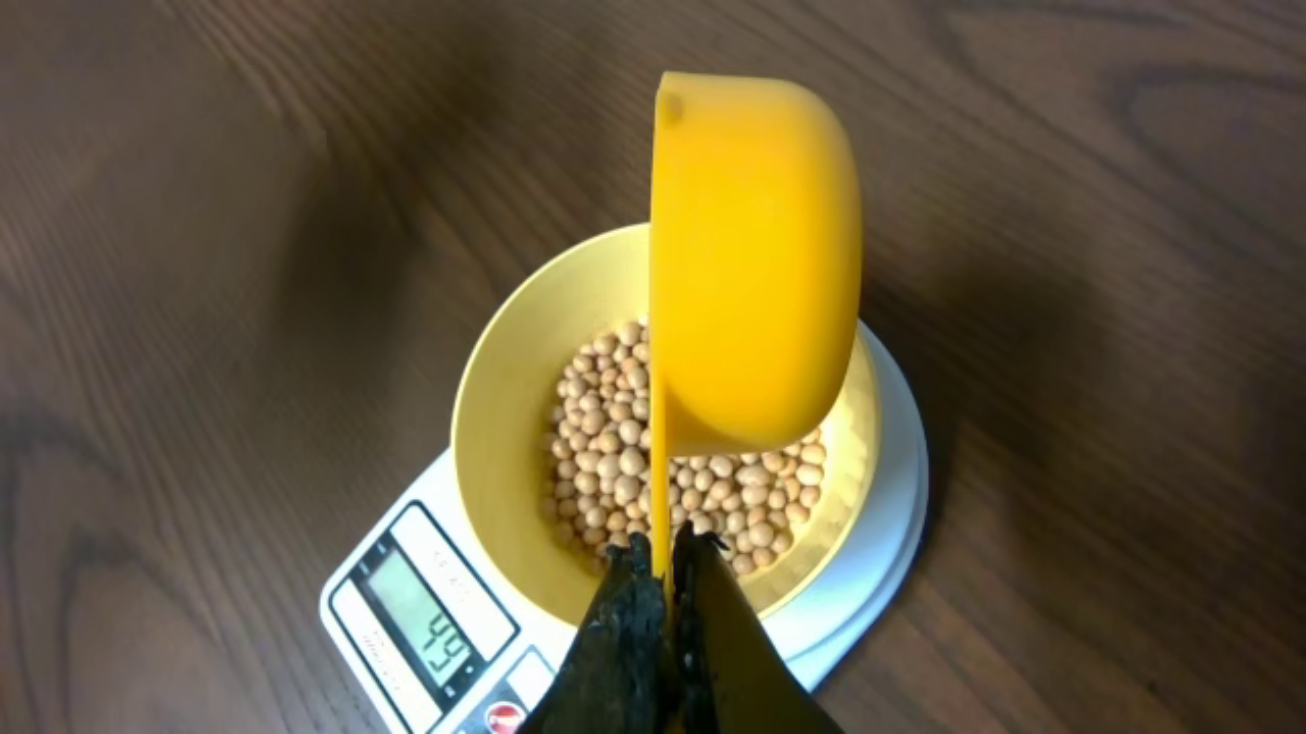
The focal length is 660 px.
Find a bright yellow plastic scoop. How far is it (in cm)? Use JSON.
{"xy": [756, 253], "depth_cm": 9.2}
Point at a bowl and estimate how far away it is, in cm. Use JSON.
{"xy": [582, 294], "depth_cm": 21.4}
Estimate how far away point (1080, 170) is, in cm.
26.5
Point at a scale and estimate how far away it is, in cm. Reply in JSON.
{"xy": [451, 645], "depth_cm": 23.6}
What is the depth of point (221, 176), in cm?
38.5
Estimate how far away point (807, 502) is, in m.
0.196
